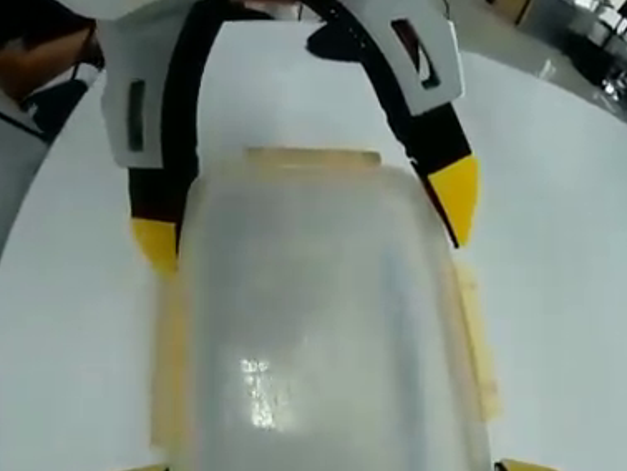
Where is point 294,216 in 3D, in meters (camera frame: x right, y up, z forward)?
(-0.010, 0.010, 0.181)

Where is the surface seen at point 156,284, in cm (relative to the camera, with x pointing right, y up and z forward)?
(-9.2, -2.6, 19.1)

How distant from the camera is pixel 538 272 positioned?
22.9 cm

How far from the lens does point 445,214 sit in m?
0.130

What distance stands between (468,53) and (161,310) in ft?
1.745

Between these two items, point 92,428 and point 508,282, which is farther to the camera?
point 508,282

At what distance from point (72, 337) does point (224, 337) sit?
0.349 ft

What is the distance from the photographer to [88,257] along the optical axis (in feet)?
0.643

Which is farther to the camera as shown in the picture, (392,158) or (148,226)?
(392,158)

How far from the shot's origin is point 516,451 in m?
0.152

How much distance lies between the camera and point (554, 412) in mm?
167

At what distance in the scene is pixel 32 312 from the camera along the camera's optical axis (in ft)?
0.557

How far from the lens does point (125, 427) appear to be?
5.62 inches

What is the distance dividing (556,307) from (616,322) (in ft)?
0.269

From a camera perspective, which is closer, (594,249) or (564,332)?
(564,332)

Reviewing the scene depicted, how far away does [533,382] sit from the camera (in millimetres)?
178
